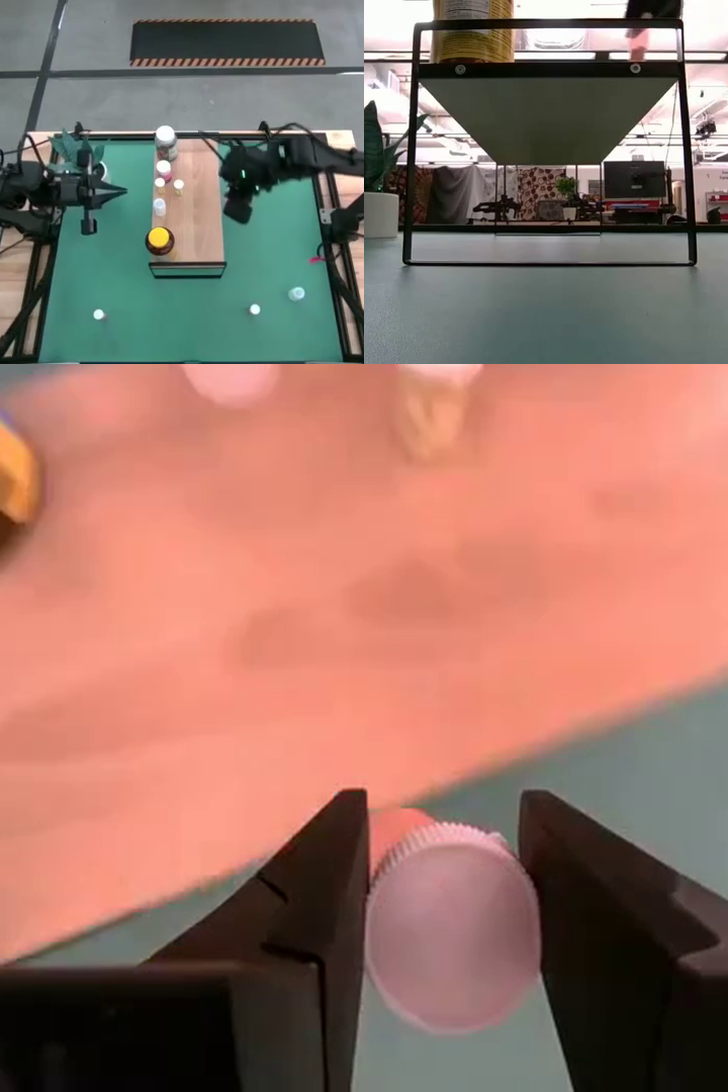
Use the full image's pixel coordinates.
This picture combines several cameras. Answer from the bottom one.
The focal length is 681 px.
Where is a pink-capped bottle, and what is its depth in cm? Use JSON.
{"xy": [449, 930], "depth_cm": 9.3}
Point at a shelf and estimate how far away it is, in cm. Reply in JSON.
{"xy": [422, 613], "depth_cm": 23.7}
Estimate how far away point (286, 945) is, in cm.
6.2
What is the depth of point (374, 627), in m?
0.236
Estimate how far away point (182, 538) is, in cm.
24.1
